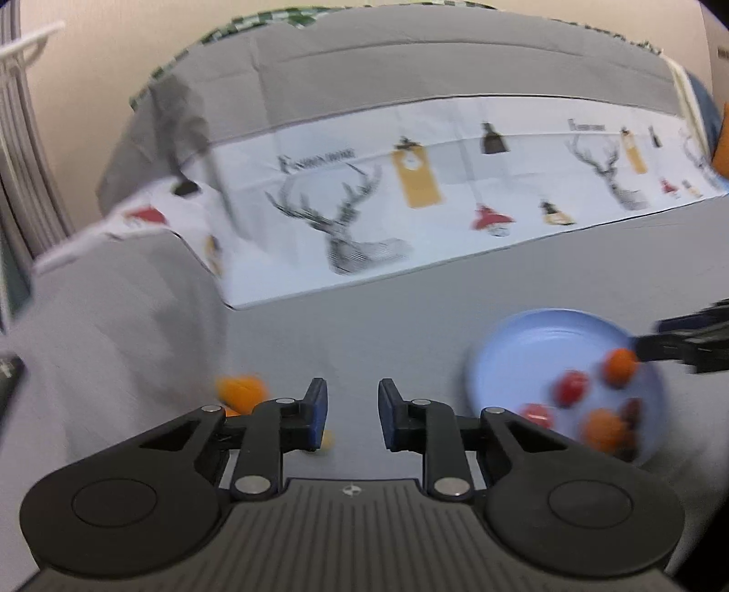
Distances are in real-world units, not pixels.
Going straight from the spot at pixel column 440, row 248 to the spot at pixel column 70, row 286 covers 18.6 in.
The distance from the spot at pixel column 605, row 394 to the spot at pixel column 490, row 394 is 4.6 in.
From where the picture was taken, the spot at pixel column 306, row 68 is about 18.8 in away.
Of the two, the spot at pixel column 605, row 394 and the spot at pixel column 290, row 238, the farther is the spot at pixel column 290, row 238.
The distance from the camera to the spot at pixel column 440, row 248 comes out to 19.5 in.
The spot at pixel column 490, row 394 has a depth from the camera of 10.6 in.
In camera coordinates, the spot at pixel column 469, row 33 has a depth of 19.4 in.
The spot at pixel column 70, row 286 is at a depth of 8.3 in.
